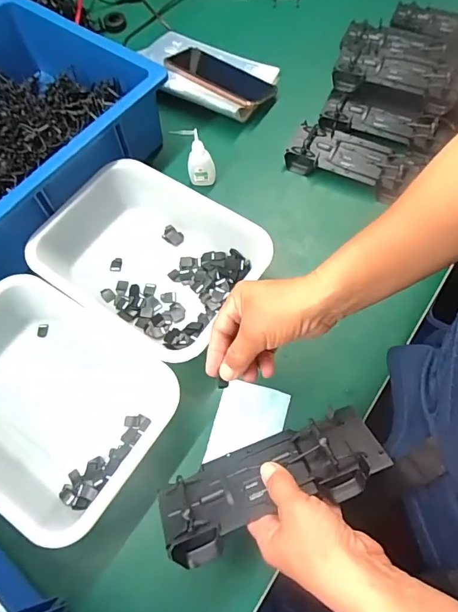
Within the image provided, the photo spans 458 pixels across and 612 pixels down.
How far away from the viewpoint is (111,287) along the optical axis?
53.8cm

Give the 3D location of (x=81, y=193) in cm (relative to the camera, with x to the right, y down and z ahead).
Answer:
(-18.0, -13.7, 53.1)

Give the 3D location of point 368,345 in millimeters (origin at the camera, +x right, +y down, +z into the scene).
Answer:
(153, 43, 477)

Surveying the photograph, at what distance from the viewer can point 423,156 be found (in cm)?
59.2

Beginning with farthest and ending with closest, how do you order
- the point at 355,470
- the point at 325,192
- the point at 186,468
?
the point at 325,192 → the point at 186,468 → the point at 355,470

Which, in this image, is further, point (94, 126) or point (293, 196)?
point (293, 196)

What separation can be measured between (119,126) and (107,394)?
0.315 m

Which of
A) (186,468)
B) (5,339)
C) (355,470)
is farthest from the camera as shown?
(5,339)

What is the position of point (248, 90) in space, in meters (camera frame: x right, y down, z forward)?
(0.031, -0.336, 0.677)

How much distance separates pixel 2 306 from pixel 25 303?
2.5 centimetres

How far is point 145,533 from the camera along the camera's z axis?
0.418 metres

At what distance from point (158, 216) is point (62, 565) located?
40.4 cm

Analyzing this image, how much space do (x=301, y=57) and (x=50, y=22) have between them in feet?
1.299

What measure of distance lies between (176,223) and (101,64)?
9.89 inches

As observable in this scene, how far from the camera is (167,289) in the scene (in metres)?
0.533

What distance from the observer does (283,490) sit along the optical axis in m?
0.325

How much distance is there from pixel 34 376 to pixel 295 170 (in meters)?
0.429

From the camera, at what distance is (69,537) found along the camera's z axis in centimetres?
36.7

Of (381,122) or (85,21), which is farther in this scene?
(85,21)

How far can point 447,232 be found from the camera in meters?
0.338

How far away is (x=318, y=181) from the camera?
0.590m

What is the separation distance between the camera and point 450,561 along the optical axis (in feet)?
1.044

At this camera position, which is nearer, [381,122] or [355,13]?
[381,122]
